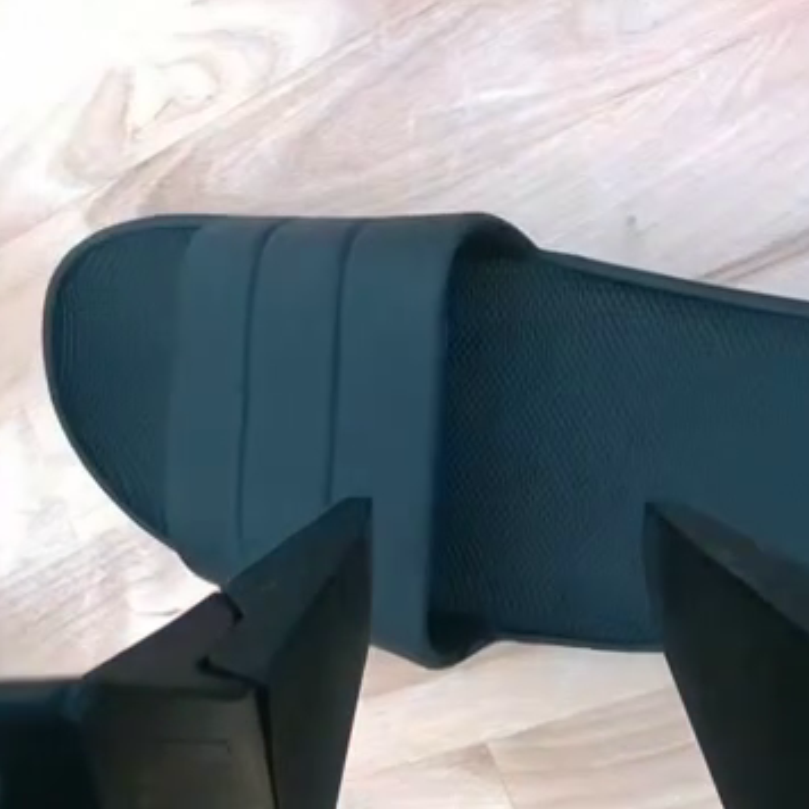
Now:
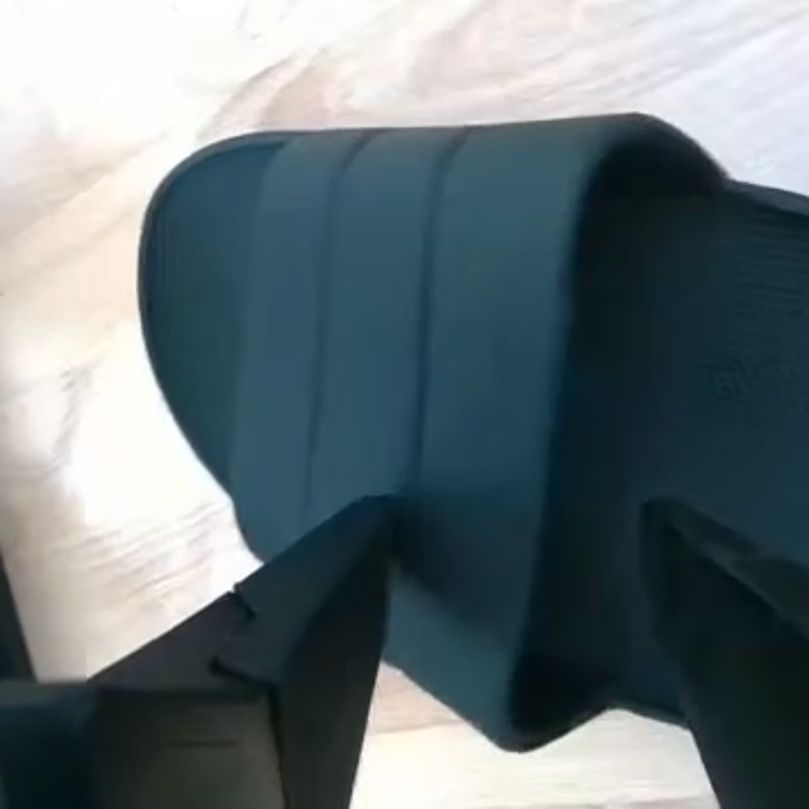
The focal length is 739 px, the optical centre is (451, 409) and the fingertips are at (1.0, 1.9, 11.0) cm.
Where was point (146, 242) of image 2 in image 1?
[51, 313]
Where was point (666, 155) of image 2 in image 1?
[502, 239]
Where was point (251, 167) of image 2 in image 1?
[169, 246]
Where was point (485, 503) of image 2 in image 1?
[388, 503]
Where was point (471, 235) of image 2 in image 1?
[371, 303]
